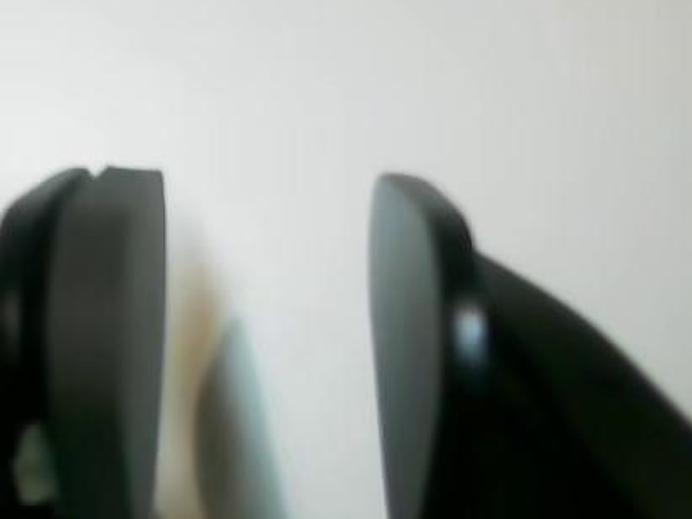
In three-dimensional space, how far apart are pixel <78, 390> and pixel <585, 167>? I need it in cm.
17.7 cm
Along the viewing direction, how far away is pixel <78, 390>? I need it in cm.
8.7 cm
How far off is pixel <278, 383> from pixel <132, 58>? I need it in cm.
7.7 cm
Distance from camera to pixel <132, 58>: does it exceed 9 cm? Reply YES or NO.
YES
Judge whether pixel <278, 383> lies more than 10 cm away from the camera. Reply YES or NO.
YES
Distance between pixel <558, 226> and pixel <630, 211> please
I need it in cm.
2.2 cm
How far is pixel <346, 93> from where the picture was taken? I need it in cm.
21.3 cm
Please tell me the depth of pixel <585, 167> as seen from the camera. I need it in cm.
23.8 cm
